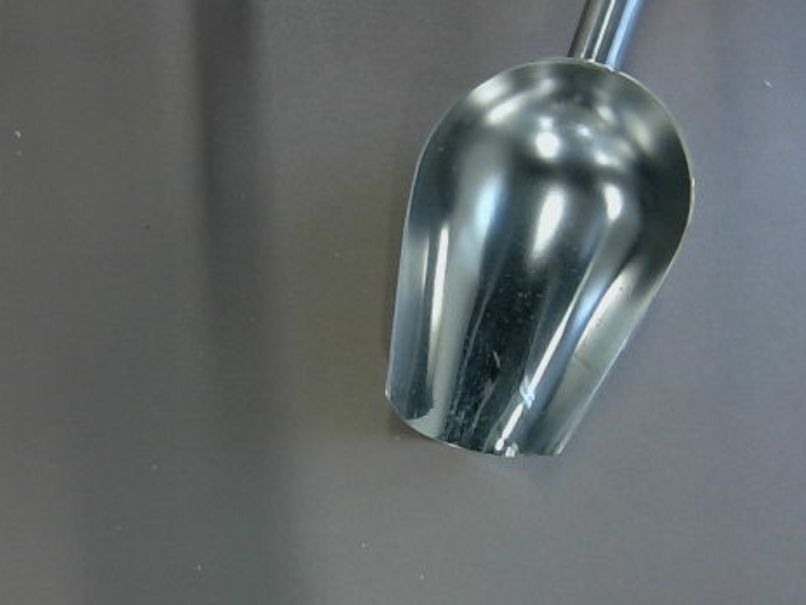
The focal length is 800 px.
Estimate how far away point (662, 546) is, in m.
0.322
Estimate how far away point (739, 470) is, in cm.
32.2
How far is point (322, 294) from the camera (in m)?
0.326
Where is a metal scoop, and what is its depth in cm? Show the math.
Pixel: (535, 258)
Edges: (427, 141), (684, 227)
Apparent size = √((684 − 427)² + (227 − 141)²) = 271 px
True size ≈ 9.4 cm
Depth = focal length × true size / apparent size = 800 × 9.4 / 271 = 27.7 cm
